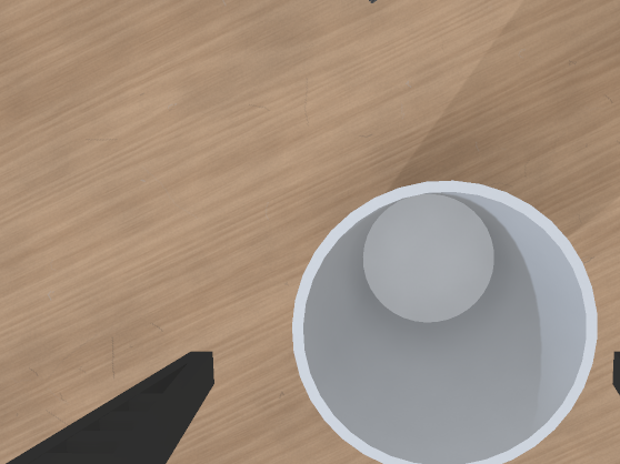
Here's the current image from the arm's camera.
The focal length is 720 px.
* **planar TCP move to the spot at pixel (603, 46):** 74 millimetres to the right / 70 millimetres up
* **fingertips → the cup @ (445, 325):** 141 millimetres
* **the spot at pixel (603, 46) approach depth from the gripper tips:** 149 millimetres
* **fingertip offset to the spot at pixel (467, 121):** 22 millimetres to the right / 41 millimetres up / 147 millimetres forward
